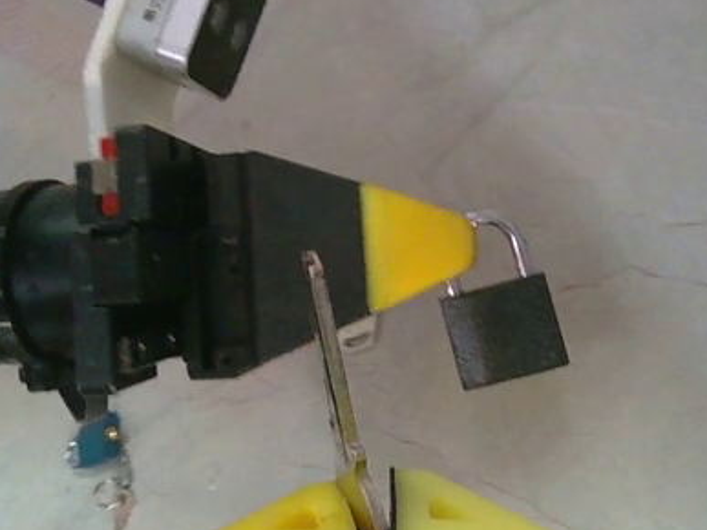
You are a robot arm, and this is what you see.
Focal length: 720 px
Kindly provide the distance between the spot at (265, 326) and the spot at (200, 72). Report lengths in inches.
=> Measured point to point, the spot at (265, 326) and the spot at (200, 72) are 3.1in apart.
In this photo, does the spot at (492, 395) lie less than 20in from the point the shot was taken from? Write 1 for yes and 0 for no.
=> 1
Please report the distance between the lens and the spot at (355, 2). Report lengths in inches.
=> Relative to the camera, the spot at (355, 2) sits at a depth of 14.3in.
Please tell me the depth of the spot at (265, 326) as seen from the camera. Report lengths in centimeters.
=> The range from the camera to the spot at (265, 326) is 19.6cm.
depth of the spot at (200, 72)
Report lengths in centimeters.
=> Looking through the camera, the spot at (200, 72) is about 21.1cm away.
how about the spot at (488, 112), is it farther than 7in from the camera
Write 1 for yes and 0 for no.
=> 1
